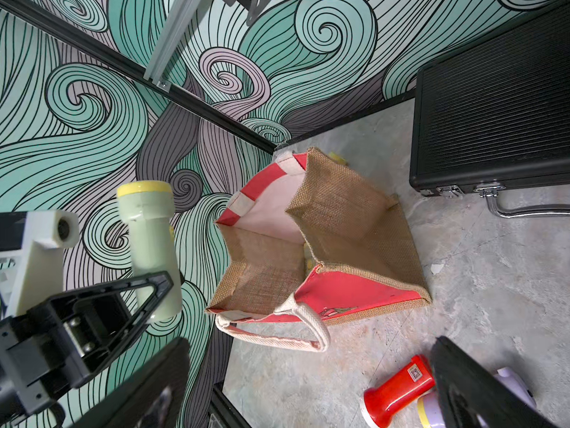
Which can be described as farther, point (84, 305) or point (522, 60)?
point (522, 60)

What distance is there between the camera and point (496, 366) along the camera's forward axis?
27.8 centimetres

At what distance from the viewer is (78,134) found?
583mm

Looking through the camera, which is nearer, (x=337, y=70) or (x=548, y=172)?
(x=548, y=172)

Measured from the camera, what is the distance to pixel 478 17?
0.35 meters

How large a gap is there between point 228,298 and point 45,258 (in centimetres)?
22.9

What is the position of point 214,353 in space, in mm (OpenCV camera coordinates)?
(-205, 387, 747)

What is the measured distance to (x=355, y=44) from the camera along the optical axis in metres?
0.46

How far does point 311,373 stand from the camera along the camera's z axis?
1.585 feet

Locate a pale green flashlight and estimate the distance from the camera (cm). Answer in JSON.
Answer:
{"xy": [149, 238], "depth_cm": 24.1}

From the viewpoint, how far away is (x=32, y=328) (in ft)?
0.65

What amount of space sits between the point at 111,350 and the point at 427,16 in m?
0.57

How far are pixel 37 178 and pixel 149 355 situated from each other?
1.466 feet

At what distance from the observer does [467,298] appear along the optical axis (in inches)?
12.53

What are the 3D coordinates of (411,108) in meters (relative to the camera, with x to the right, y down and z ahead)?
(0.255, -0.195, 0.465)

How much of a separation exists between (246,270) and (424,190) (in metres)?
0.32

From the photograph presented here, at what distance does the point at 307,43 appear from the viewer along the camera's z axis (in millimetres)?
486

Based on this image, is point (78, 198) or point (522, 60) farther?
point (78, 198)
